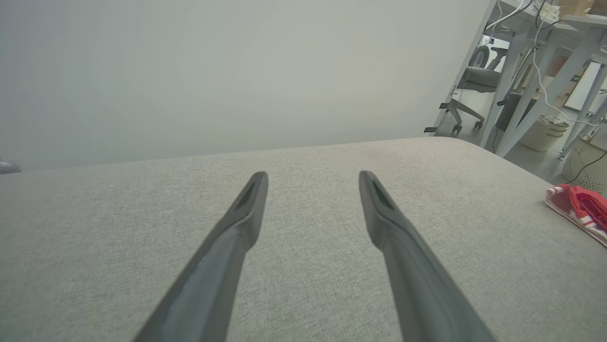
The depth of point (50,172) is 273 mm.
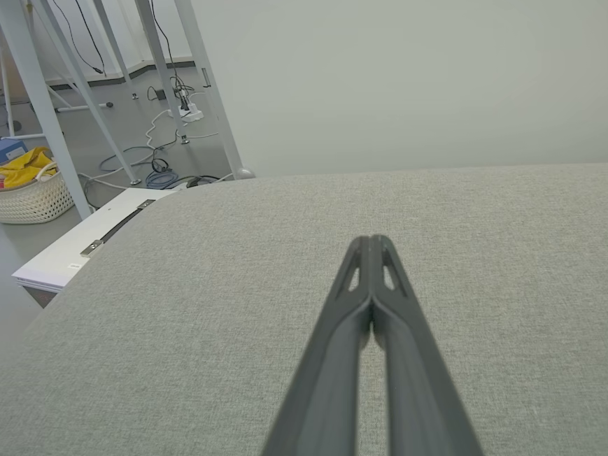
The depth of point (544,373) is 198 mm.
